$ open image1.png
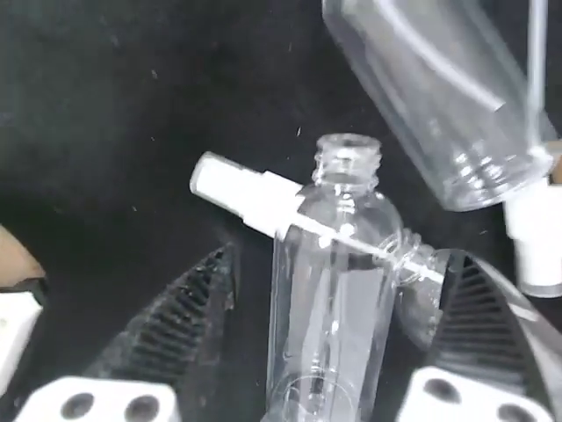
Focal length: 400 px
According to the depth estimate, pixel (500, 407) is 6.9 centimeters from the camera.
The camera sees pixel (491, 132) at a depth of 12.9 centimeters.
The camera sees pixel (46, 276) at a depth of 17.0 centimeters.
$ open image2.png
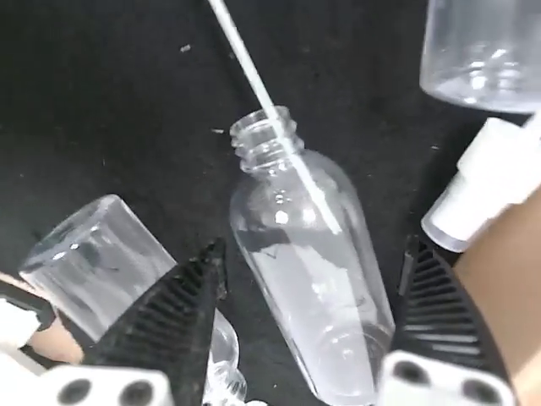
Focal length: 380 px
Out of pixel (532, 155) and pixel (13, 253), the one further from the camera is pixel (13, 253).
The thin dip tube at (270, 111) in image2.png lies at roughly 11.5 centimeters from the camera.
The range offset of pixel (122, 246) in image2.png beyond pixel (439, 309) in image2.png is 4.1 centimeters.
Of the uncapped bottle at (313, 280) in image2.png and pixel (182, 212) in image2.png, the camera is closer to the uncapped bottle at (313, 280) in image2.png.
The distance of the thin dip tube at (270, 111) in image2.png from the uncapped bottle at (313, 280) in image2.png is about 5.4 centimeters.
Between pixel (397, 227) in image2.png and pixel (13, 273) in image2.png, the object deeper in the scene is pixel (13, 273) in image2.png.
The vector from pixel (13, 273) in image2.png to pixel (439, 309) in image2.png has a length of 17.7 centimeters.
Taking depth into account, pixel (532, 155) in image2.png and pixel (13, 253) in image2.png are 19.8 centimeters apart.
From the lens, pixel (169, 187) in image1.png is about 16.4 centimeters away.
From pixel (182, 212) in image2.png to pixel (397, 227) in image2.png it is 8.3 centimeters.
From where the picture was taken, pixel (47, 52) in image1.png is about 15.7 centimeters away.
